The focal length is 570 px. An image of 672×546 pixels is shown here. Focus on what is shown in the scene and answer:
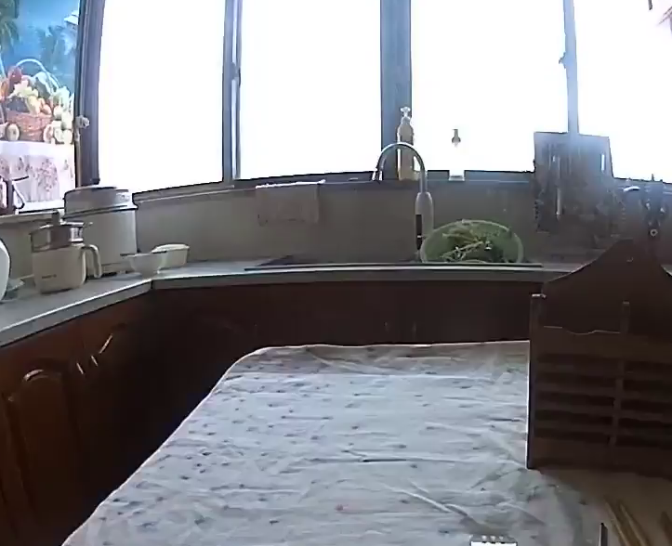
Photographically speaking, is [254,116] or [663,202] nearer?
[663,202]

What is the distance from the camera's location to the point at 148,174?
238.1 centimetres

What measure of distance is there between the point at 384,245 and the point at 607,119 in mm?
1010

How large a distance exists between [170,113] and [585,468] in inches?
90.58

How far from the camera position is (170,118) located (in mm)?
2339

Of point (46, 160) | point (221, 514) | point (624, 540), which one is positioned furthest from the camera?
point (46, 160)

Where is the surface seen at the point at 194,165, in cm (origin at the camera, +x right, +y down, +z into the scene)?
(-59.0, -46.5, 233.8)

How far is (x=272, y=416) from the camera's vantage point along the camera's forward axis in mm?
571

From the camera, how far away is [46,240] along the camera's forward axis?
1505 mm

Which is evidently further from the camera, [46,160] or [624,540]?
[46,160]

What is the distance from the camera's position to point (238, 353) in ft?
5.140

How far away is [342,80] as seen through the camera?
87.01 inches

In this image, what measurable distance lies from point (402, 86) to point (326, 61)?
0.329 m

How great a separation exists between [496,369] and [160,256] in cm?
133.5

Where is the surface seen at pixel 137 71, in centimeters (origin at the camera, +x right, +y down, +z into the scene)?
(-88.6, -93.1, 234.7)

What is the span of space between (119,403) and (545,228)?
1356 mm

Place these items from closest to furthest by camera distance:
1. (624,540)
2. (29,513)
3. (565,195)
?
(624,540)
(29,513)
(565,195)

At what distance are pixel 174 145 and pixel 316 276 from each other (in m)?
1.213

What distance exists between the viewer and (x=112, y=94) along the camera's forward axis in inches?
93.52

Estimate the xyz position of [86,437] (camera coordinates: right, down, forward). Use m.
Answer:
(-0.603, 0.358, 1.237)

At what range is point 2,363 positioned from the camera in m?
0.987

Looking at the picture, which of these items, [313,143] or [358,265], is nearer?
[358,265]

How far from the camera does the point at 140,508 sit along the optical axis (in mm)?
383
